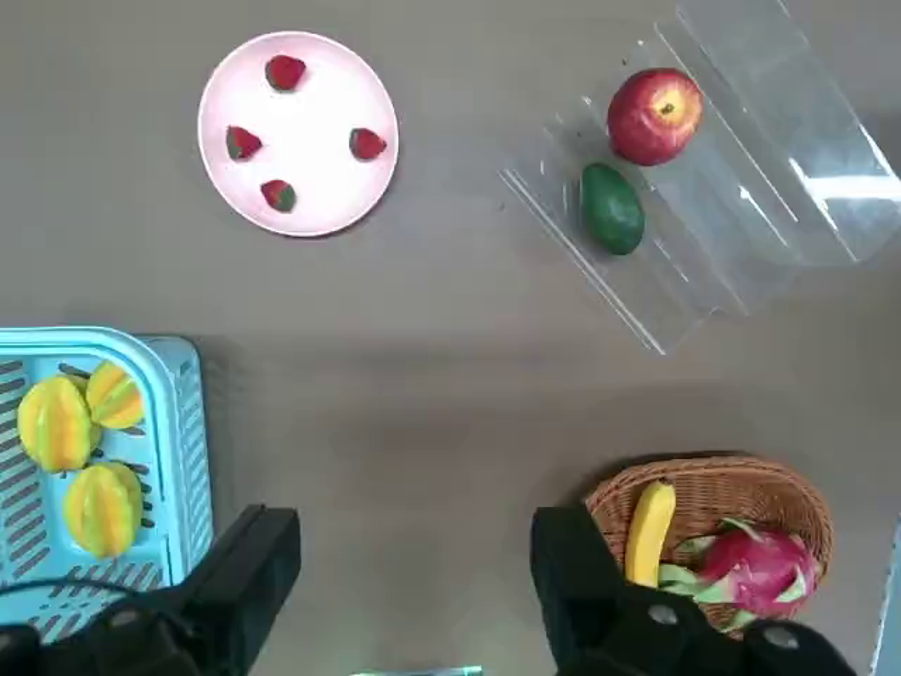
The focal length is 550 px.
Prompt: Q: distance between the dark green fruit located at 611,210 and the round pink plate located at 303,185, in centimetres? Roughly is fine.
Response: ~32 cm

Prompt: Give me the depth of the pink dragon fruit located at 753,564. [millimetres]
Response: ~624 mm

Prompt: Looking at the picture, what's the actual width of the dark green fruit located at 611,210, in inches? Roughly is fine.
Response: ~2 in

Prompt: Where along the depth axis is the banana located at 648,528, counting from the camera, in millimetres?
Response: ~641 mm

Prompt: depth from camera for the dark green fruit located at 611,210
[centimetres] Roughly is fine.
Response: ~54 cm

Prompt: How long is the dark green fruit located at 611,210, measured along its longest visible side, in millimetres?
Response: ~98 mm

